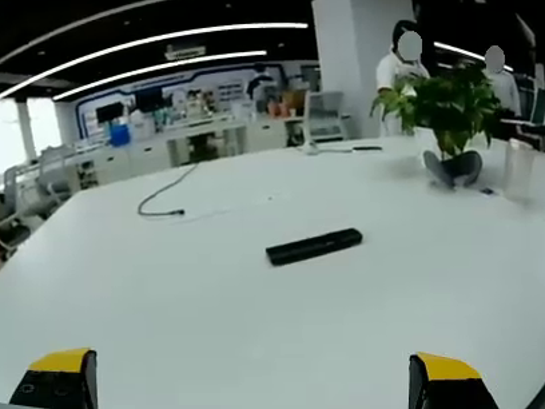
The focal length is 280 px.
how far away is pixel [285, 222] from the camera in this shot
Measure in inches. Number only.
20.7
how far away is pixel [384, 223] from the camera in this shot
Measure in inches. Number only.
18.7
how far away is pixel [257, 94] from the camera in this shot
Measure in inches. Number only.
123.8
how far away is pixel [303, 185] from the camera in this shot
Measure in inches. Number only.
28.0
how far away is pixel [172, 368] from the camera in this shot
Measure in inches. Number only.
9.2
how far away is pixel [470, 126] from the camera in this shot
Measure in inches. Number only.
23.3
